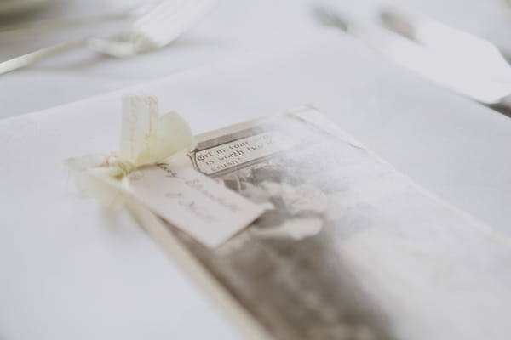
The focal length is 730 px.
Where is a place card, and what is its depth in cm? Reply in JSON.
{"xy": [192, 201], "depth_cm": 26.4}
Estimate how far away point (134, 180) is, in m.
0.273
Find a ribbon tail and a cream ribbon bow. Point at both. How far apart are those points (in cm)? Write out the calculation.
Ribbon tail: pixel (98, 181), depth ≈ 26.4 cm
Cream ribbon bow: pixel (132, 152), depth ≈ 27.5 cm
Offset in the image plane ≈ 1.5 cm
Depth offset = 27.5 - 26.4 = 1.1 cm
Total distance = sqrt(offset in the image plane^2 + depth offset^2) = sqrt(1.5^2 + 1.1^2) = 1.9 cm
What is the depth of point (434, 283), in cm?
23.9
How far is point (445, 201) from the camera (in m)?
0.276
